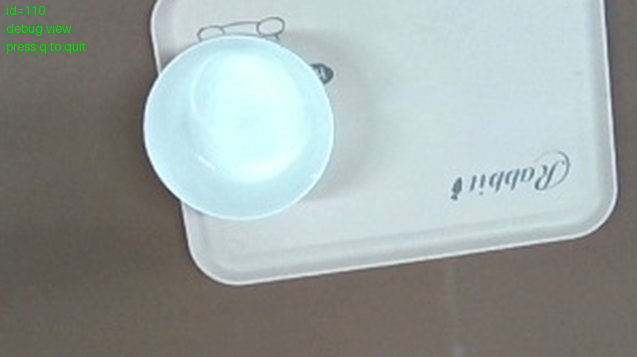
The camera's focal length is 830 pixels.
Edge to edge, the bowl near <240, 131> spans 12.3 centimeters.
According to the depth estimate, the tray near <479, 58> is 57.5 centimeters from the camera.
